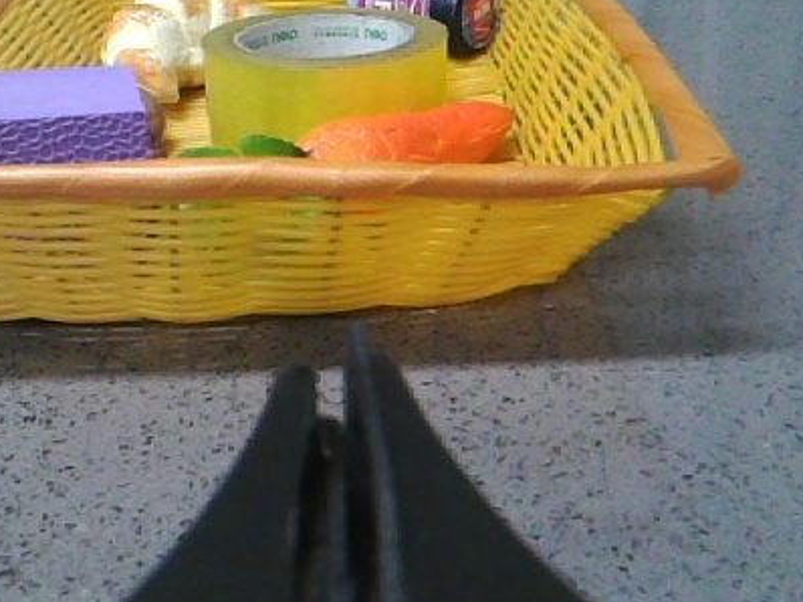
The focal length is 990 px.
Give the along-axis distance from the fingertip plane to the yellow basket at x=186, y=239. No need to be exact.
16 cm
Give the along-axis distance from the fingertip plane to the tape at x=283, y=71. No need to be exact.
29 cm
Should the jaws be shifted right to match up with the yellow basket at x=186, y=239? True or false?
False
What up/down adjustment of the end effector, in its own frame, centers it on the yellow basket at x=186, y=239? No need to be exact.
Down 5 cm
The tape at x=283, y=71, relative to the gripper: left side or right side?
Left
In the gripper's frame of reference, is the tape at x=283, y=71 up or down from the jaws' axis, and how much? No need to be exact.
Down 3 cm
